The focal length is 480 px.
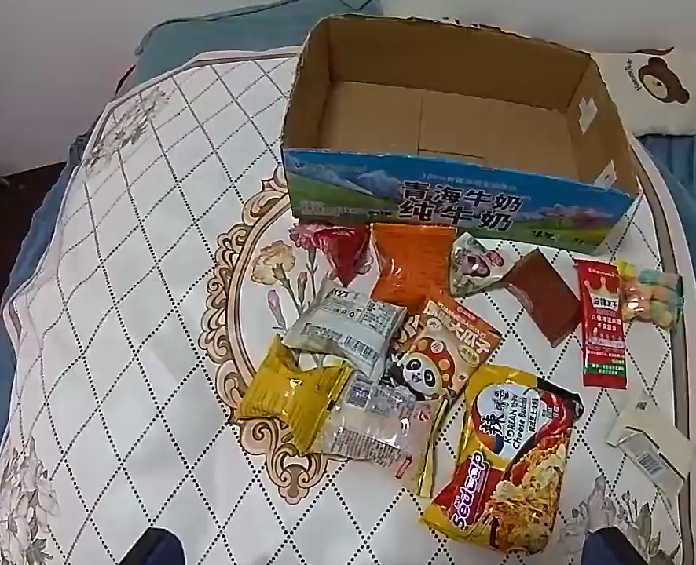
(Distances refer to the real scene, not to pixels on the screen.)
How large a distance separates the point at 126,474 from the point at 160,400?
0.236 ft

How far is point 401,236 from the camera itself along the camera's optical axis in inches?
17.67

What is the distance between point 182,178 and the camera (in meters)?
0.518

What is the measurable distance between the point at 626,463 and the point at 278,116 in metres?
0.530

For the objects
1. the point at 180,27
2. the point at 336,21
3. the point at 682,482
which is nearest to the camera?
the point at 682,482

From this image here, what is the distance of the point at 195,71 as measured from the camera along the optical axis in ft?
2.093

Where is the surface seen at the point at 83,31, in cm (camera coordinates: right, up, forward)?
(-85.1, 86.5, 125.6)

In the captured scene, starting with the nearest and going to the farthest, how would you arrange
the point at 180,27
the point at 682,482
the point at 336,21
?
the point at 682,482 → the point at 336,21 → the point at 180,27

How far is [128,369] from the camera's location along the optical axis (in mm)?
400

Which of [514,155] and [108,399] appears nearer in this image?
[108,399]

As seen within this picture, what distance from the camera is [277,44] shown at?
117.3cm

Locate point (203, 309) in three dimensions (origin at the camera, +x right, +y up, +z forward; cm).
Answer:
(-13.4, -2.1, 43.7)

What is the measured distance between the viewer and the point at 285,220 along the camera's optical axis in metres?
0.483

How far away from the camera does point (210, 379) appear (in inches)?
16.10

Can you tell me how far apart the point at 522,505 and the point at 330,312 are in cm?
22.7

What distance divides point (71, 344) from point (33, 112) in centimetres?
163.4

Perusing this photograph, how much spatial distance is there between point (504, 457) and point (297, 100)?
36.7 centimetres

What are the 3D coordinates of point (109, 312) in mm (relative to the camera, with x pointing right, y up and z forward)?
(-228, -19, 424)

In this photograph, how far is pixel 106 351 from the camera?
0.406m

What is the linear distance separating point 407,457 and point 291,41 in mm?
1143

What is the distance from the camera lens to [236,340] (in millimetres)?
427

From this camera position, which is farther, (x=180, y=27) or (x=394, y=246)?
(x=180, y=27)

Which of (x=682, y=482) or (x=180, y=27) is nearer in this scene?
(x=682, y=482)
